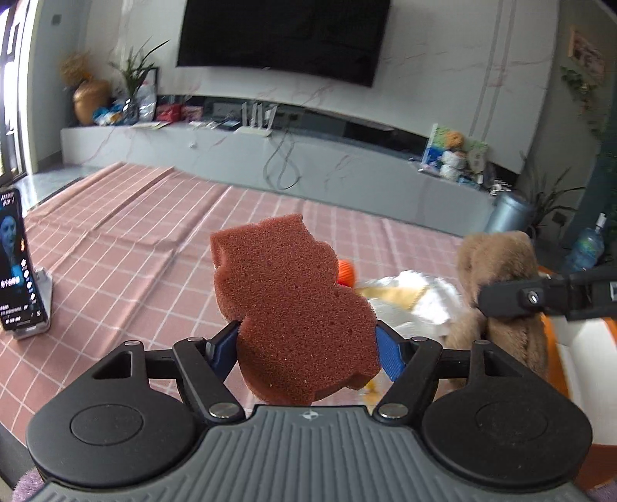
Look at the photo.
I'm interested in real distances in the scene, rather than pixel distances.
Pixel (x=476, y=202) and pixel (x=469, y=73) sit about eighty-three centimetres from each other.
The camera sees pixel (x=419, y=204) at a depth of one hundred fifty-nine centimetres.
From where the picture was taken, pixel (x=494, y=197) is about one hundred forty-nine centimetres away.
The distance of pixel (x=494, y=197) from pixel (x=419, y=204) is about fifty-one centimetres.
In this image, the depth of pixel (x=469, y=73) is roughly one hundred thirty-one centimetres.
